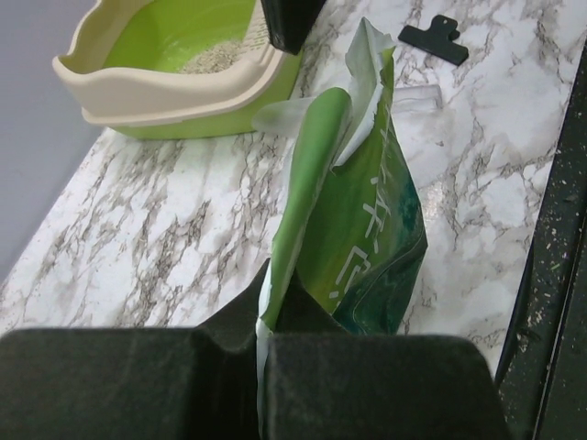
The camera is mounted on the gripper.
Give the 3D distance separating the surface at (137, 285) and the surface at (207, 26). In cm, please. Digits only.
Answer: 47.5
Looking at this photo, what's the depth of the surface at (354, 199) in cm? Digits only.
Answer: 17.3
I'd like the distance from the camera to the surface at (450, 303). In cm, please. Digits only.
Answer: 33.4
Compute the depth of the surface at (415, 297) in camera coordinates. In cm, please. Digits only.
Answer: 34.7
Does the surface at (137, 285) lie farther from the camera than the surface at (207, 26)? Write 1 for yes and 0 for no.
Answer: 0
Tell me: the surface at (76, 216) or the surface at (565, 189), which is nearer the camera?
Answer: surface at (565, 189)
